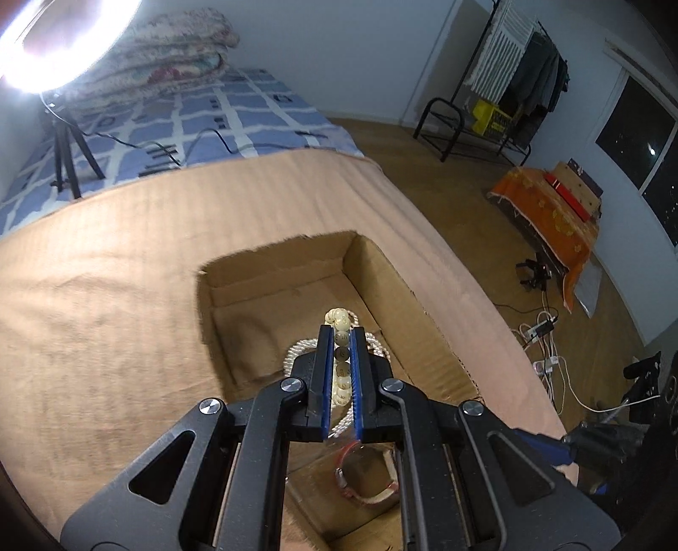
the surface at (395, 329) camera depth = 0.251 m.
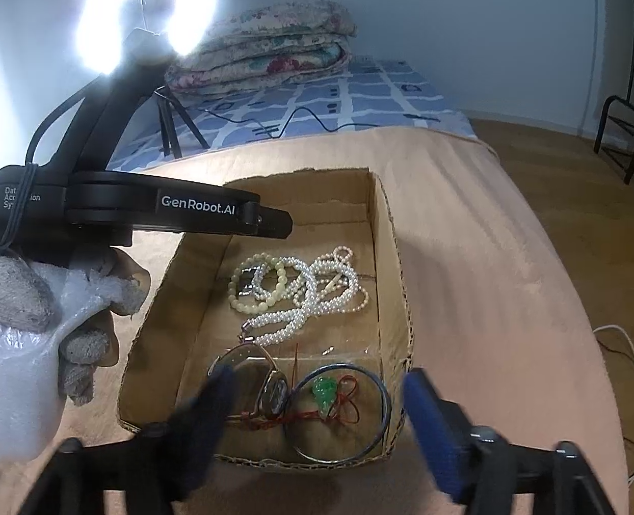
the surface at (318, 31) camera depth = 0.846 m.
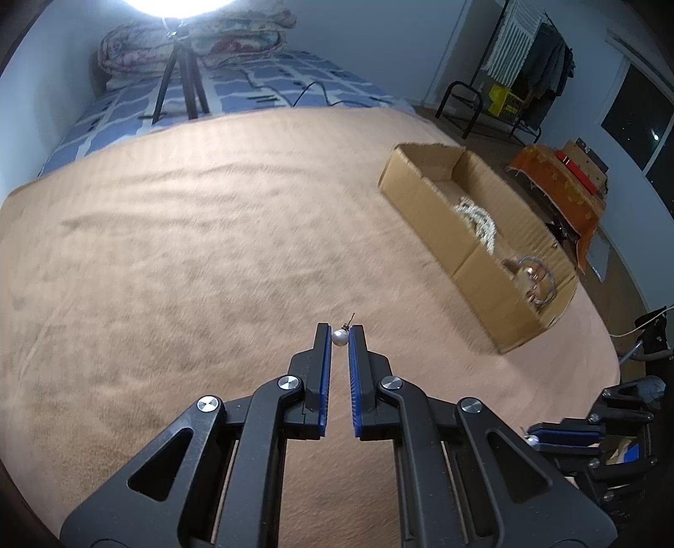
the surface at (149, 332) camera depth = 0.159 m.
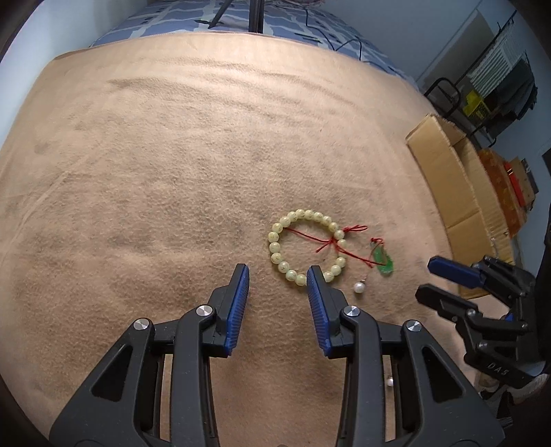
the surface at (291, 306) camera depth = 0.133 m.
